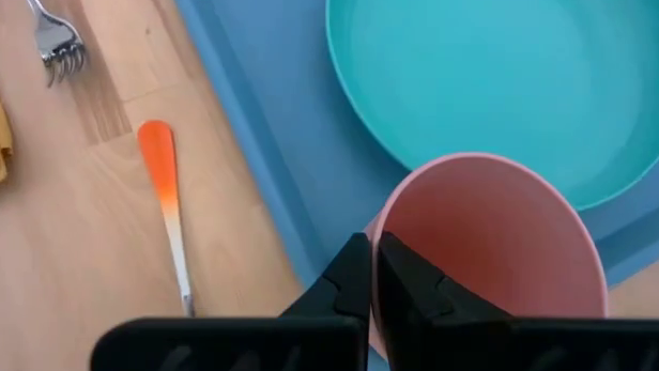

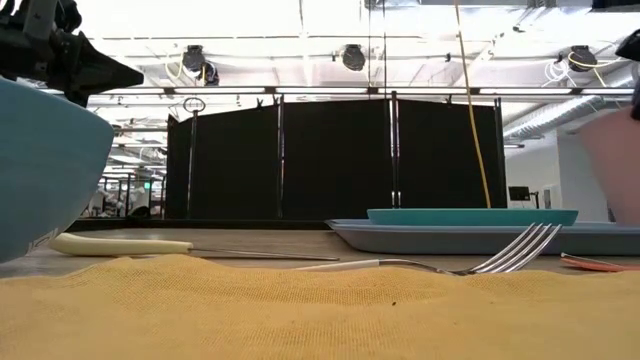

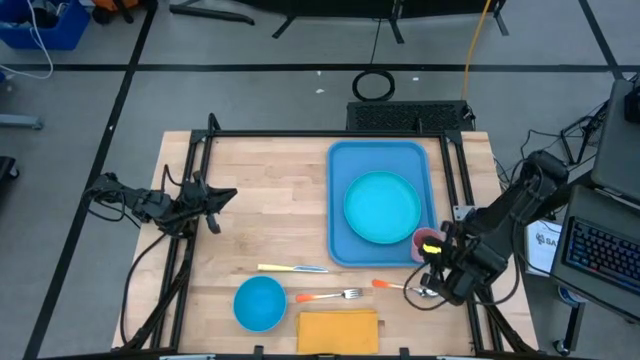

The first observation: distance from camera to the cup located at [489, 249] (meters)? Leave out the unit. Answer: 0.136
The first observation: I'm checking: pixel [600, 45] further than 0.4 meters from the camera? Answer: No
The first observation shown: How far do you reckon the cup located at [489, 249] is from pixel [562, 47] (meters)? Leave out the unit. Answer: 0.212
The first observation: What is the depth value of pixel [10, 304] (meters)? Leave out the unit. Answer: 0.191
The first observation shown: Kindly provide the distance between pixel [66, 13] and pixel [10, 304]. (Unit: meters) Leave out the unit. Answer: 0.182
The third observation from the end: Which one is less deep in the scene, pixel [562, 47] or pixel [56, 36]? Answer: pixel [56, 36]
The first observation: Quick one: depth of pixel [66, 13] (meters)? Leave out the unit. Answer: 0.226
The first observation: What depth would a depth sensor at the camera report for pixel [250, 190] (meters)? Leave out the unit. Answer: 0.218
